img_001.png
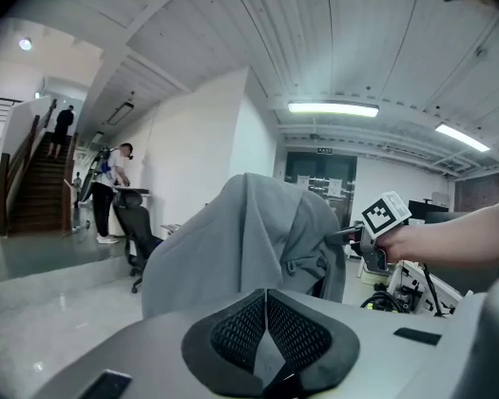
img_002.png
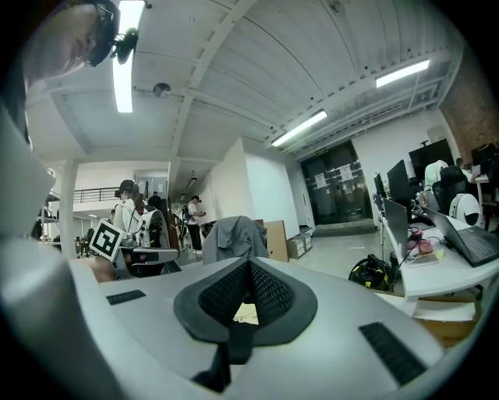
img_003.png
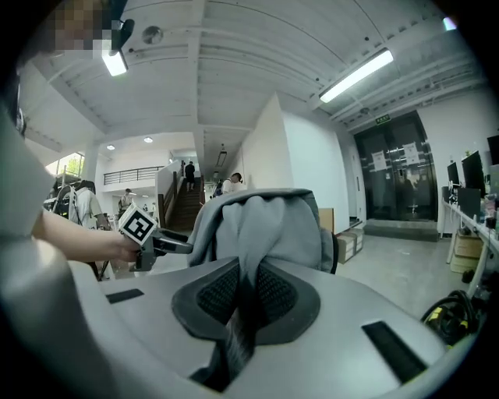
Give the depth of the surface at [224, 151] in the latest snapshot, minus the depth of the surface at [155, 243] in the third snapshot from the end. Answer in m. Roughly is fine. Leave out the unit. 1.9
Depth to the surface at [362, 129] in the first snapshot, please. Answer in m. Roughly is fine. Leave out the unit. 2.2
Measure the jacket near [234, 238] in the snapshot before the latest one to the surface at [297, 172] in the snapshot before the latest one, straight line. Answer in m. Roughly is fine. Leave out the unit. 3.8
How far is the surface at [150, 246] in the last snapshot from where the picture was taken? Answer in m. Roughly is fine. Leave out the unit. 0.2
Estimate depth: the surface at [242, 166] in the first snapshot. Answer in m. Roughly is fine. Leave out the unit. 1.9
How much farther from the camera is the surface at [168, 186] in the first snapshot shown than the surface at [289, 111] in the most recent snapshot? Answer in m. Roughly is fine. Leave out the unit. 0.5
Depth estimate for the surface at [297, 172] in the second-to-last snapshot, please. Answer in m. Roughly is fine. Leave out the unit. 4.0
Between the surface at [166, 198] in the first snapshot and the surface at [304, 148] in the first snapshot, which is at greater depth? surface at [304, 148] in the first snapshot
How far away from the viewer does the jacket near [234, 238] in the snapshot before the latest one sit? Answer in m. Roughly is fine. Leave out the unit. 0.9
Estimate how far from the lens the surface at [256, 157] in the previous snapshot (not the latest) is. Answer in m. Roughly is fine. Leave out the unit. 2.7
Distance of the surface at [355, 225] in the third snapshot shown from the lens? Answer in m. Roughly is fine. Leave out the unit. 2.1
